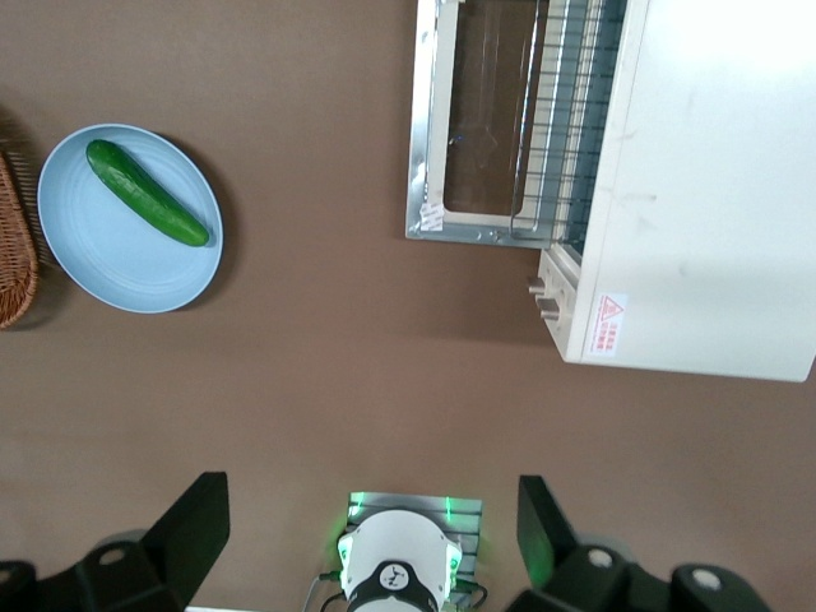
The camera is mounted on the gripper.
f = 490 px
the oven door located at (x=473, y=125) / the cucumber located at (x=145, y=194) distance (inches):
15.0
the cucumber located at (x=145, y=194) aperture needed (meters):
0.042
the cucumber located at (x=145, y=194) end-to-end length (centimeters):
16.1
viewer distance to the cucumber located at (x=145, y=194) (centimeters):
55.6
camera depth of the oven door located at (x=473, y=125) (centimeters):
54.9
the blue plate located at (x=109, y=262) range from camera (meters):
0.619
